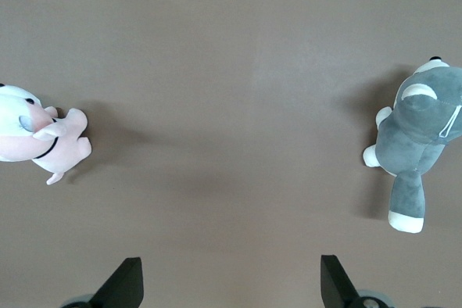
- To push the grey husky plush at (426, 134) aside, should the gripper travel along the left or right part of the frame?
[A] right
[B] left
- A
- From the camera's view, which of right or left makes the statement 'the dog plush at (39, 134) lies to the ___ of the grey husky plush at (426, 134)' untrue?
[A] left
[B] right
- B
